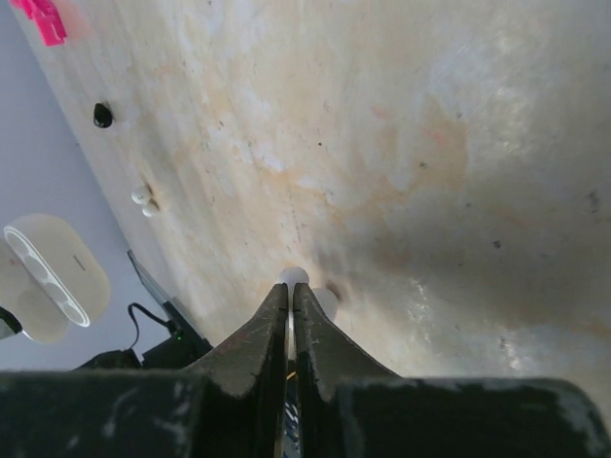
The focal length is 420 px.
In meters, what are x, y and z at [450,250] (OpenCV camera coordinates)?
(0.036, 0.005, 0.104)

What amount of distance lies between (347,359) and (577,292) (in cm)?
4.6

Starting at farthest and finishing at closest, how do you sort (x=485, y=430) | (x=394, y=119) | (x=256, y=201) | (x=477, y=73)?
(x=256, y=201), (x=394, y=119), (x=477, y=73), (x=485, y=430)

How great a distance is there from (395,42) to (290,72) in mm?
42

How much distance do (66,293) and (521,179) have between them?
0.22m

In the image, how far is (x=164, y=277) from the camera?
544mm

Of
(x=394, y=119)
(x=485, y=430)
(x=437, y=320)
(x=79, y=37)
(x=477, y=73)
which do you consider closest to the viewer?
(x=485, y=430)

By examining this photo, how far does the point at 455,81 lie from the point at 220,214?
6.94 inches

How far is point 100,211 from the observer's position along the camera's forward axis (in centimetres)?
73.5

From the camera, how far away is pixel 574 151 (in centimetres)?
7.0

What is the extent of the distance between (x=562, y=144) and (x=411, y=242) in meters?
0.05

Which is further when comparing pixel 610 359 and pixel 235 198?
pixel 235 198

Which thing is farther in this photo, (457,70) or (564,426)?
(457,70)

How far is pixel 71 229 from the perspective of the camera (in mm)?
222

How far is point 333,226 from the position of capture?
0.472ft

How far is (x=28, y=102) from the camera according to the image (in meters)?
0.63

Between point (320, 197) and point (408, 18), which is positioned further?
point (320, 197)

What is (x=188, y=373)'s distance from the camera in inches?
1.40

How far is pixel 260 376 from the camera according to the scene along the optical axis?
0.07 meters

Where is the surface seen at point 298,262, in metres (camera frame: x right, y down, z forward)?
(-0.003, 0.014, 0.182)

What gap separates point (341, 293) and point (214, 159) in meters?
0.09

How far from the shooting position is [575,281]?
80 millimetres

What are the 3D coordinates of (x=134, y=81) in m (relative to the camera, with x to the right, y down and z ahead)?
(-0.104, -0.090, 0.256)
